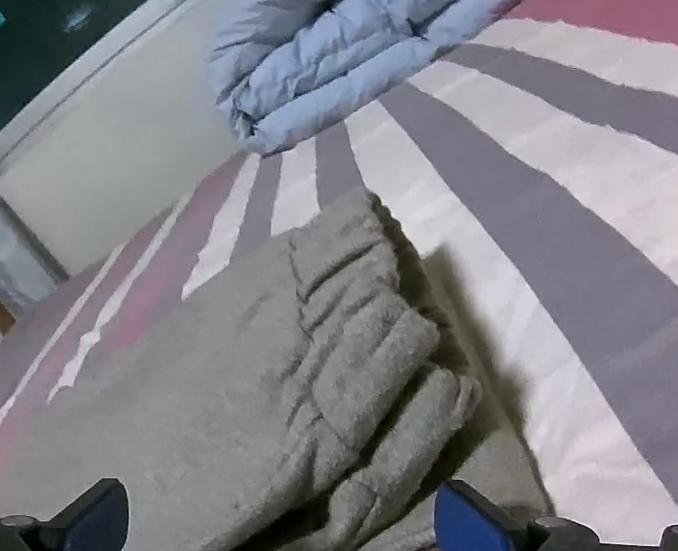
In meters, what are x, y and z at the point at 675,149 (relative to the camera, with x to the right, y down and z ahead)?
(0.167, -0.066, 0.271)

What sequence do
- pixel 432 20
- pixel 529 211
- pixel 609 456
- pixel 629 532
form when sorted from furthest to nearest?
pixel 432 20, pixel 529 211, pixel 609 456, pixel 629 532

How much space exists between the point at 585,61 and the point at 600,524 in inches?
16.25

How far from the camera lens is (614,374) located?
189 millimetres

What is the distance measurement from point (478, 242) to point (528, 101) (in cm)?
19.4

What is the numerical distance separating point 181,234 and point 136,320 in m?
0.284

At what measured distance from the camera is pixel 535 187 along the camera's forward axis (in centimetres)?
32.9

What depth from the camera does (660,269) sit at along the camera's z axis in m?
0.214

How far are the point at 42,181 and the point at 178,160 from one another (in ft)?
1.410

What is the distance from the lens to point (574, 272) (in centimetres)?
24.6

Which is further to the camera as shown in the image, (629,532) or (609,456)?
(609,456)

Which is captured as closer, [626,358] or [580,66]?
[626,358]

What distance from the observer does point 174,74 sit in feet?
5.370

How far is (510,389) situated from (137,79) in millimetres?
1663

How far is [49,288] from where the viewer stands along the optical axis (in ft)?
5.550

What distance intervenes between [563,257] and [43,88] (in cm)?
177.7

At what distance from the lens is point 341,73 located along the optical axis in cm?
85.0

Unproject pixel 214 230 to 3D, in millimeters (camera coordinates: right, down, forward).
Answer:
(-150, -56, 739)

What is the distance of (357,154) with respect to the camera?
1.984 feet

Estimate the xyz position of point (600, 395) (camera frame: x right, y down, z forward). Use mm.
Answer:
(85, 36, 185)

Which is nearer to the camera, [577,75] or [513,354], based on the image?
[513,354]

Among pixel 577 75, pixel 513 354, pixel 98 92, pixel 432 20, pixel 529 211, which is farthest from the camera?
pixel 98 92

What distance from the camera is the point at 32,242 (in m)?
1.718
